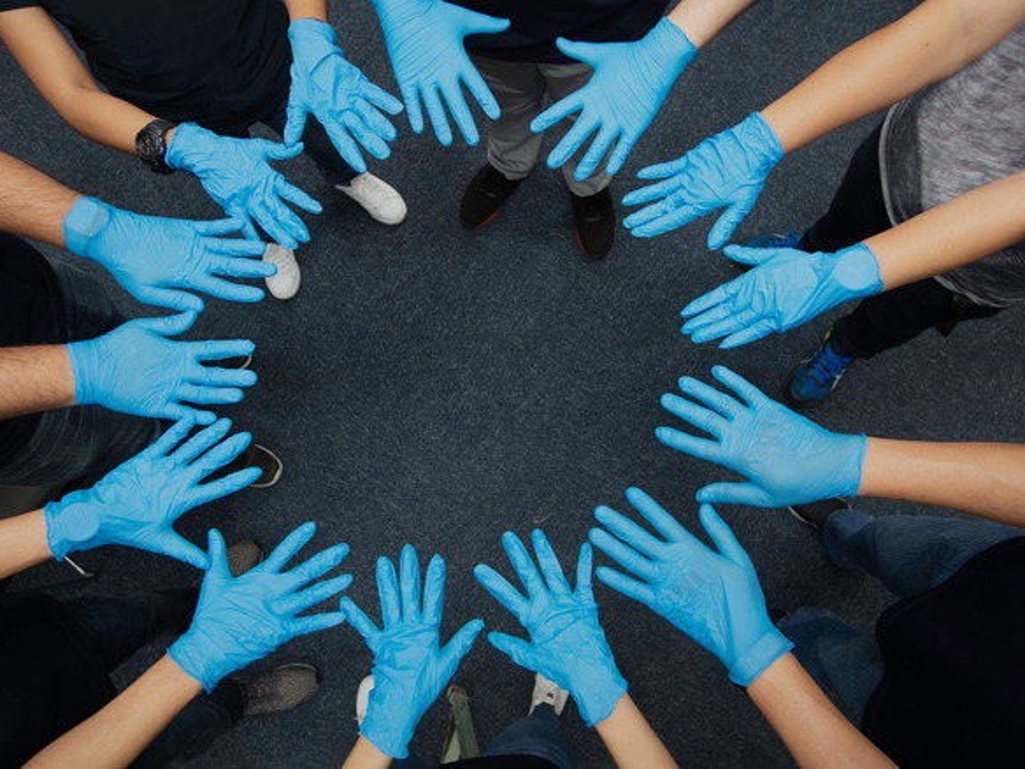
Q: I'd like the distance from the camera to the athletic shoe at (276, 689).
[1] 1.88 m
[2] 0.68 m
[3] 1.34 m
[4] 0.95 m
A: 3
